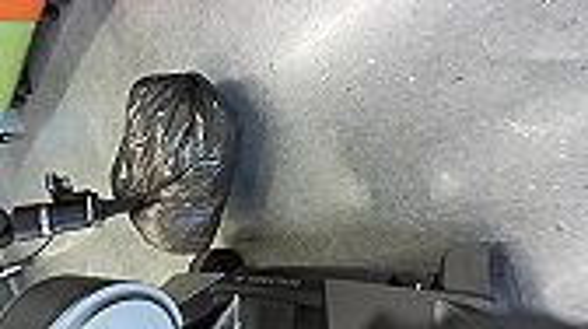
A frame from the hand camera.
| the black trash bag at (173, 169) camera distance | 0.569 m |
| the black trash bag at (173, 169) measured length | 0.333 m |
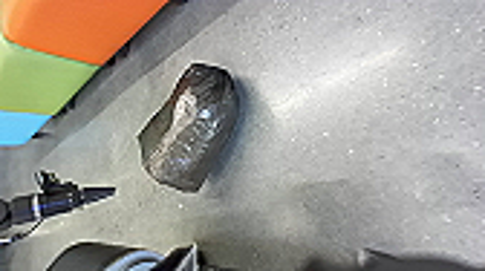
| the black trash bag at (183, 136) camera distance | 0.676 m |
